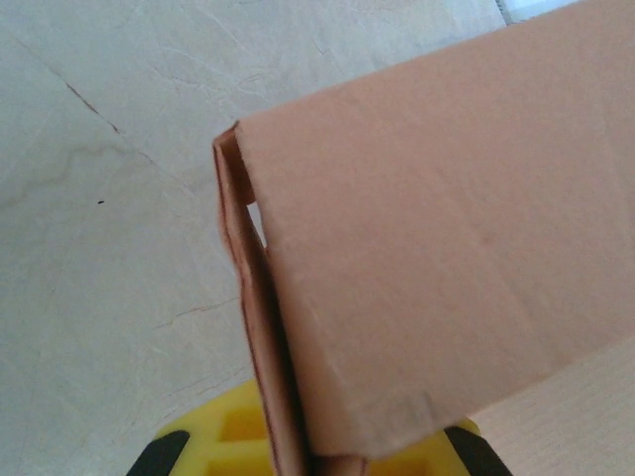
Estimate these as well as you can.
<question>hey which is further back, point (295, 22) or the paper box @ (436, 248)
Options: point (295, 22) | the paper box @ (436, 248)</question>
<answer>point (295, 22)</answer>
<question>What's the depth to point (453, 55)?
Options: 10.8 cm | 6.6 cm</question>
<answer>6.6 cm</answer>
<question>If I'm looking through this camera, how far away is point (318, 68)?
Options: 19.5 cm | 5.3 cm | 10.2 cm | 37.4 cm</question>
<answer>19.5 cm</answer>
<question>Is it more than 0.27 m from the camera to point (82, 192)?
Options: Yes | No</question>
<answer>No</answer>
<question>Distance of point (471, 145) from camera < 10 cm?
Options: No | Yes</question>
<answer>Yes</answer>
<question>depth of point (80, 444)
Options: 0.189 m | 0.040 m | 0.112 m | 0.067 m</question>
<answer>0.112 m</answer>
